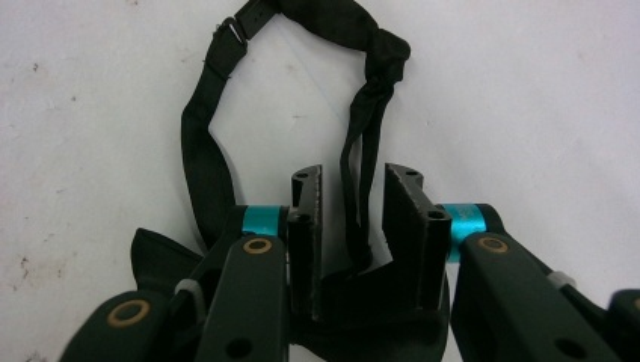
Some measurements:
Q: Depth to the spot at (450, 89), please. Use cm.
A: 12.1 centimetres
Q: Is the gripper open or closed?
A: The gripper is open, with a gap between its jaws.
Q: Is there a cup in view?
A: No, there isn't a cup.
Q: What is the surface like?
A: It is a plain, whitish surface with a few small dark specks.
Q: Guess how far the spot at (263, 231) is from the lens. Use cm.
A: 7.6 centimetres
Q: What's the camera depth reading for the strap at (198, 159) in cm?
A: 11.6 centimetres
